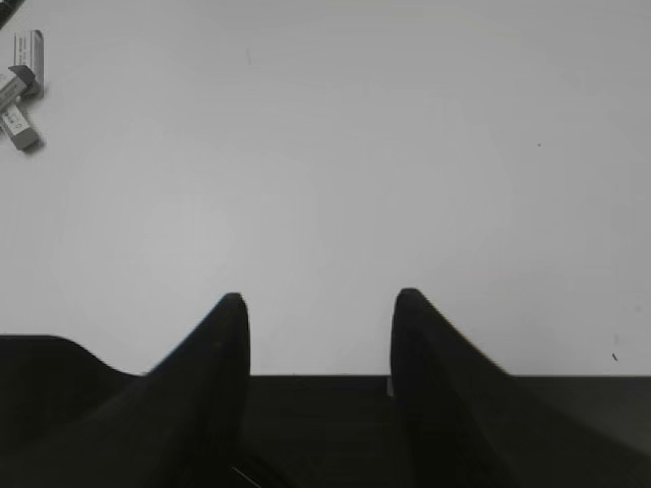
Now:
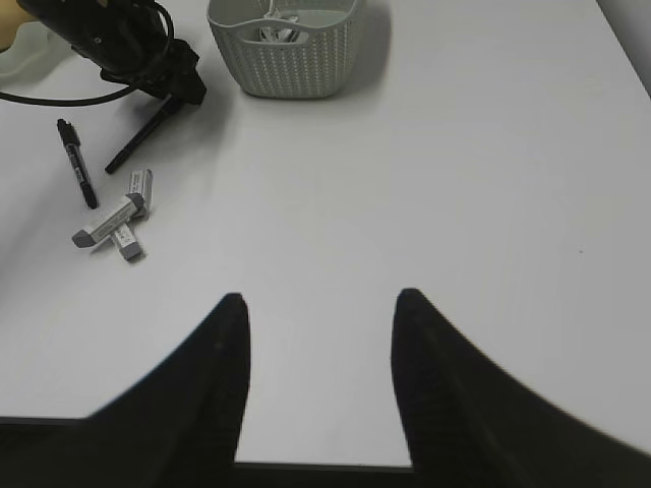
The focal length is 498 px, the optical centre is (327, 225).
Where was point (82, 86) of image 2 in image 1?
out of view
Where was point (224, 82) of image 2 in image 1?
out of view
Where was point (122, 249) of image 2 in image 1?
[14, 137]
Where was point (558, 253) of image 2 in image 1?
[516, 148]
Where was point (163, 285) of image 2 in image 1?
[69, 181]
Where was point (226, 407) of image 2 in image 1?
on the gripper
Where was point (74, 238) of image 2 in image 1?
out of view
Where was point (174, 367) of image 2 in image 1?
on the gripper
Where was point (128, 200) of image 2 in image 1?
[13, 75]
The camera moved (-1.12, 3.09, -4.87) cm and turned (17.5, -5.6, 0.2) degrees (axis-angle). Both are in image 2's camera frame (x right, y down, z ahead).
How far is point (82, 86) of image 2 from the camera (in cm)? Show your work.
Match in image 1: out of view, so can't triangulate
Depth ≈ 58.2 cm
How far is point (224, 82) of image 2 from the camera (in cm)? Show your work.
Match in image 1: out of view, so can't triangulate
Depth ≈ 56.6 cm
